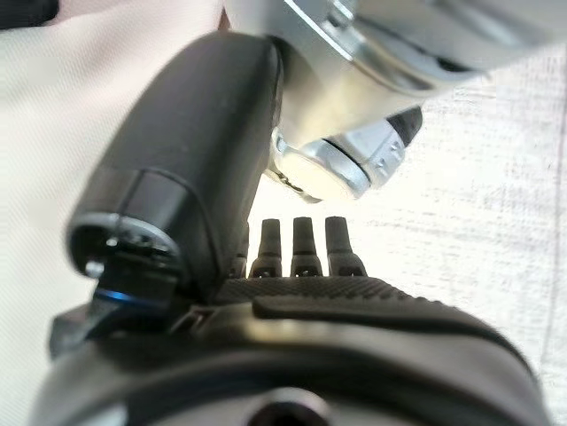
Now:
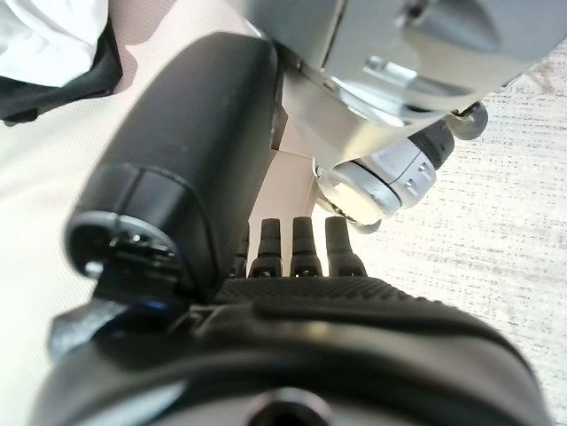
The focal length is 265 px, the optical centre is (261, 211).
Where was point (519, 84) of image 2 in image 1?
hidden
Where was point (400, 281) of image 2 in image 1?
hidden
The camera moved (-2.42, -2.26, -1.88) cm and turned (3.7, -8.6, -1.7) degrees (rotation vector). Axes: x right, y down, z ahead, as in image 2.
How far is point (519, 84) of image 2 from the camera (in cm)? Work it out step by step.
In image 1: hidden, so can't triangulate
Depth by eye ≈ 49.3 cm
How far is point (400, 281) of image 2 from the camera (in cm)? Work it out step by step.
In image 1: hidden, so can't triangulate
Depth by eye ≈ 48.9 cm
